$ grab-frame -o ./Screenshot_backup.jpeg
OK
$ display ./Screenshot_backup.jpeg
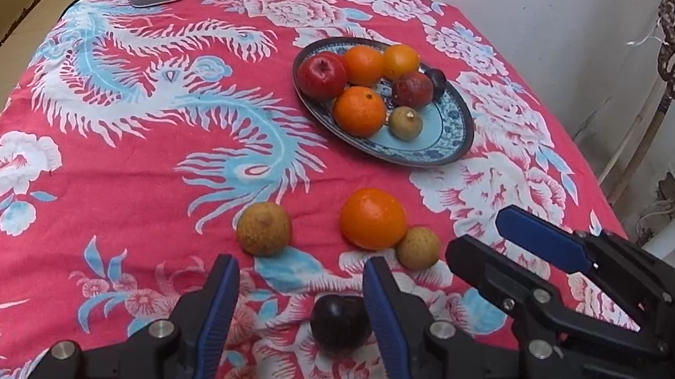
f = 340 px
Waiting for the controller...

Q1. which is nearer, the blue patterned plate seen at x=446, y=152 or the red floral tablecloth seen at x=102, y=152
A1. red floral tablecloth

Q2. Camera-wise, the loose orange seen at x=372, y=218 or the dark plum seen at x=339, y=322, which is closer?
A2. dark plum

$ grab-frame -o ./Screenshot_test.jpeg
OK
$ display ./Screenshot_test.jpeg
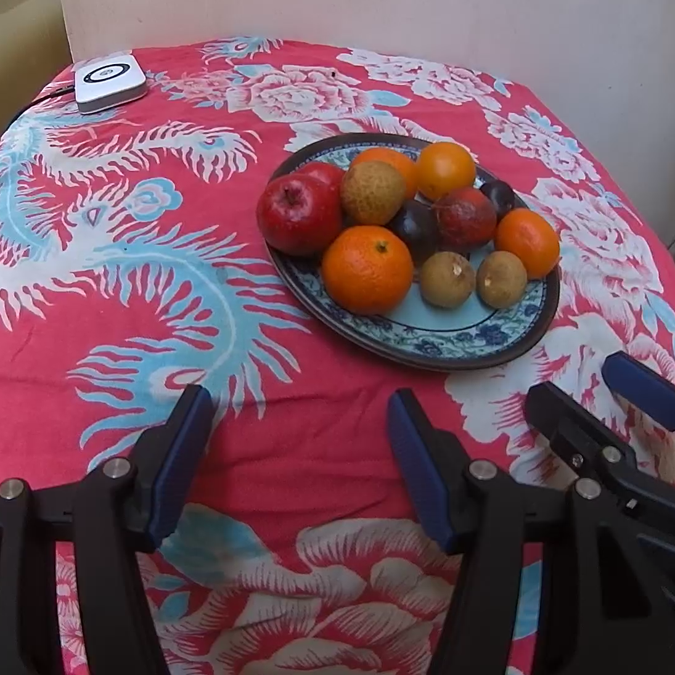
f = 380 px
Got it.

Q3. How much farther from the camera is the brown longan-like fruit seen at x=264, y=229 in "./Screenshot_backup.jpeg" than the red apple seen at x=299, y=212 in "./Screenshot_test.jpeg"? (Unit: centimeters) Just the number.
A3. 2.1

